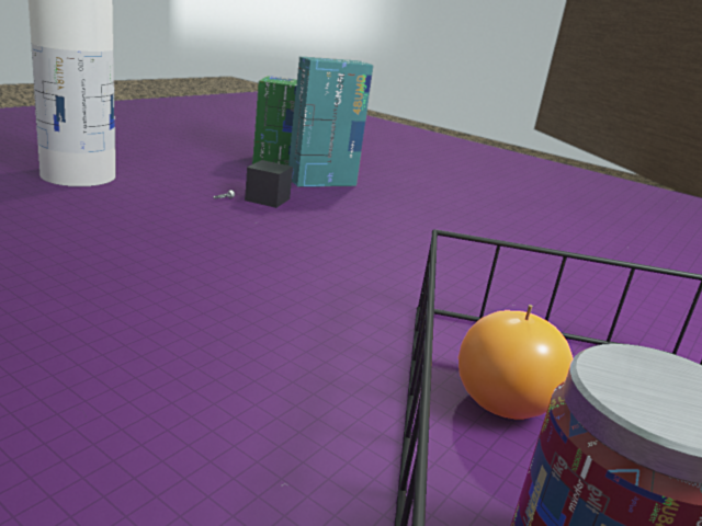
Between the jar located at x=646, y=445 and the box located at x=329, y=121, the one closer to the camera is the jar.
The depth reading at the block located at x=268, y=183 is 0.739 metres.
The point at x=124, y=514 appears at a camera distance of 0.300 metres.
